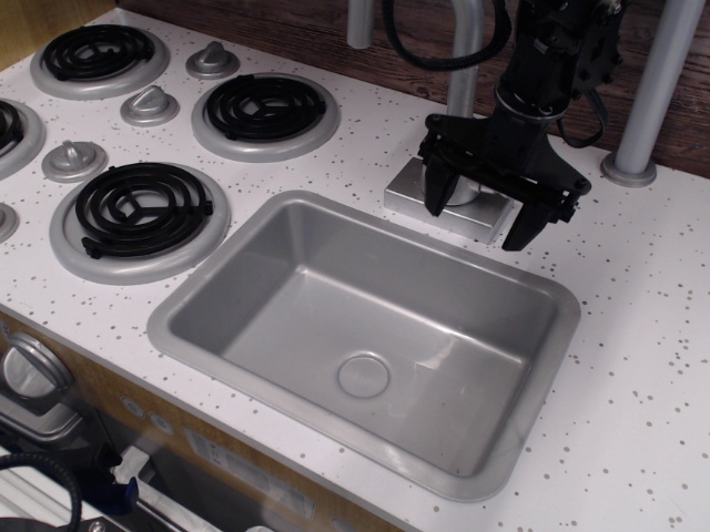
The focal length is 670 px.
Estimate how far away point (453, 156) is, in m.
0.412
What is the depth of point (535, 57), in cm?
33.3
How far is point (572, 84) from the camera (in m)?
0.333
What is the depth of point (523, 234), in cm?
41.6
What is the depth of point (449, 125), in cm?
40.1
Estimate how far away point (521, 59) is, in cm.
34.1
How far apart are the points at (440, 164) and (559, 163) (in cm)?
6.9
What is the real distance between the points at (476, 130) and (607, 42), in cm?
9.8
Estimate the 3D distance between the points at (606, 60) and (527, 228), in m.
0.111
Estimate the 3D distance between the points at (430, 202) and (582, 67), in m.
0.139
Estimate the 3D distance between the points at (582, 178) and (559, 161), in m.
0.017
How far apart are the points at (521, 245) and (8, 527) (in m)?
0.311
